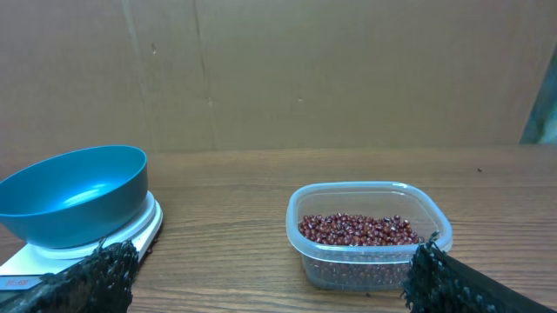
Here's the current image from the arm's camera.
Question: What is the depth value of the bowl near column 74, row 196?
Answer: 399 millimetres

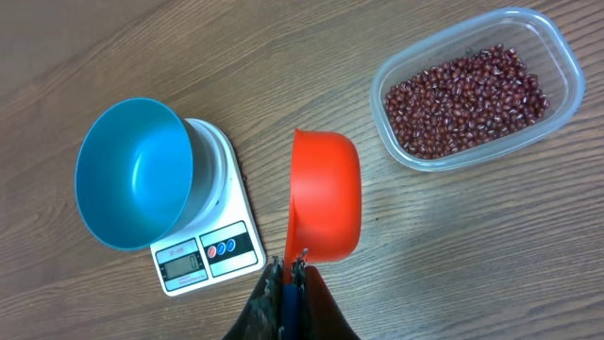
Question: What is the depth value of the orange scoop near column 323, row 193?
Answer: 108 millimetres

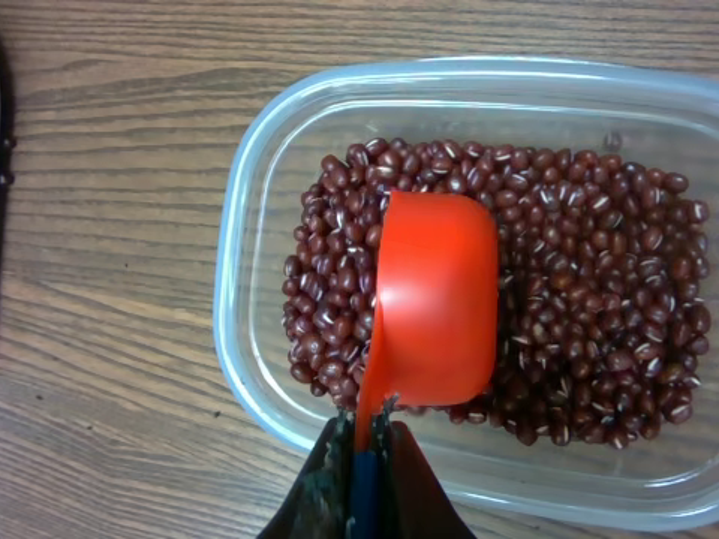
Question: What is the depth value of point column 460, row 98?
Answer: 134 millimetres

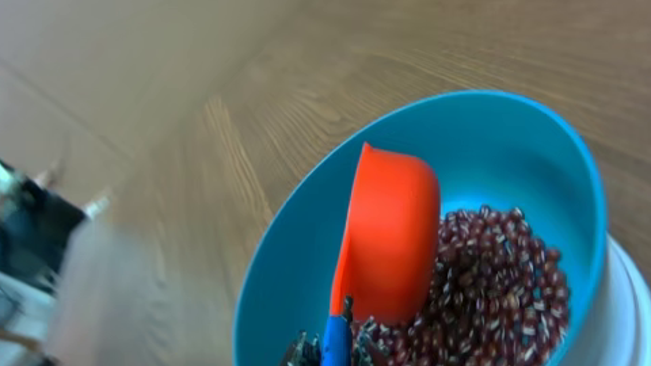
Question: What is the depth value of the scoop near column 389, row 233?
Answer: 138 millimetres

